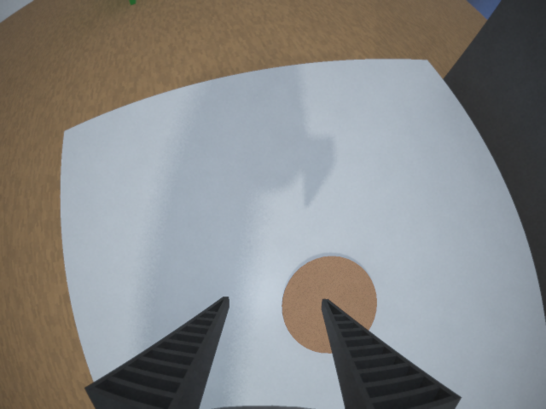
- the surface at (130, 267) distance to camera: 23.3 cm
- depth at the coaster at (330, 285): 24.3 cm
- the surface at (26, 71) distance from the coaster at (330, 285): 255.6 cm
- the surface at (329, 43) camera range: 140.2 cm
